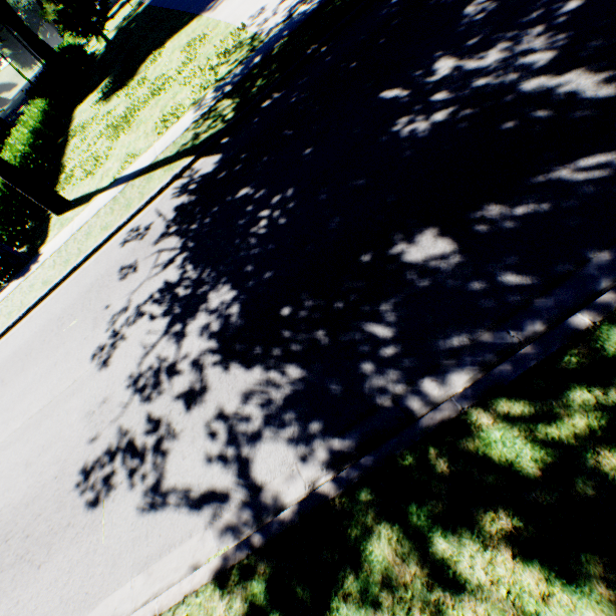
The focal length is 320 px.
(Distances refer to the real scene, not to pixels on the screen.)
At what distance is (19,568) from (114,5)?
3696 inches

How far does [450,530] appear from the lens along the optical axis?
2.70 metres

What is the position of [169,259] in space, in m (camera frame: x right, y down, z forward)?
(-3.12, -1.09, 7.17)

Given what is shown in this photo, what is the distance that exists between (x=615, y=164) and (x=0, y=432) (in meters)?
11.8

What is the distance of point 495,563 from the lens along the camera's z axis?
2.49m

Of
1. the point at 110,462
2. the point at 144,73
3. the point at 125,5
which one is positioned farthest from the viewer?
the point at 125,5

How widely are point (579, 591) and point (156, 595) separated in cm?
422

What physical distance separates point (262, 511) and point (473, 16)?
8.67 m

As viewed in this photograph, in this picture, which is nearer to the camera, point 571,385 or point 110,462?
point 571,385

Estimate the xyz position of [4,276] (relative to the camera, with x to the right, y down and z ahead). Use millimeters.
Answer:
(-11600, -1205, 12174)

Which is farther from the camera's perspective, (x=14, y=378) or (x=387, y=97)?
(x=14, y=378)

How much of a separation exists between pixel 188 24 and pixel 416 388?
953 inches

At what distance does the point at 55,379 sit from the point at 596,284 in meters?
9.52

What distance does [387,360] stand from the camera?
12.2 ft

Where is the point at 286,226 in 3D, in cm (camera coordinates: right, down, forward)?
(-39, -145, 569)

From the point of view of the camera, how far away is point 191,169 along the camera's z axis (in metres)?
8.88

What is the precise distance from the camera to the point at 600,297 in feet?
9.57

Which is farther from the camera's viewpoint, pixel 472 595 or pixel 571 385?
pixel 571 385

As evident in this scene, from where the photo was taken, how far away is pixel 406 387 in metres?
3.49

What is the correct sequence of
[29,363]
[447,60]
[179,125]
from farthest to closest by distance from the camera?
[179,125] > [29,363] > [447,60]

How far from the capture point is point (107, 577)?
4.23m

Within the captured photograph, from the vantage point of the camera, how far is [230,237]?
252 inches

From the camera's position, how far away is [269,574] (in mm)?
3208
